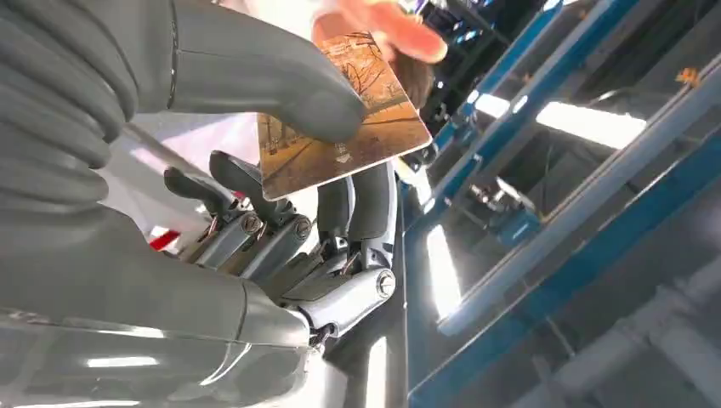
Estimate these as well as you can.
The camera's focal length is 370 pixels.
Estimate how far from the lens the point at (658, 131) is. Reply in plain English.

I'd estimate 2.18 metres.

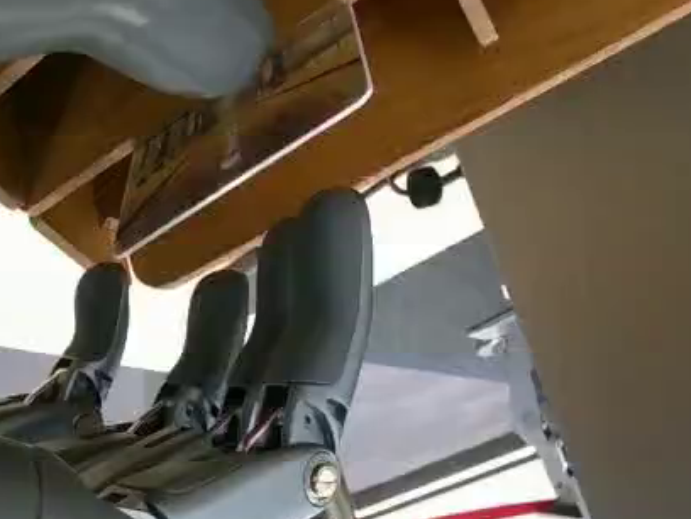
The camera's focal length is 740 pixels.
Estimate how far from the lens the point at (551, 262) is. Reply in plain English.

I'd estimate 0.30 metres.

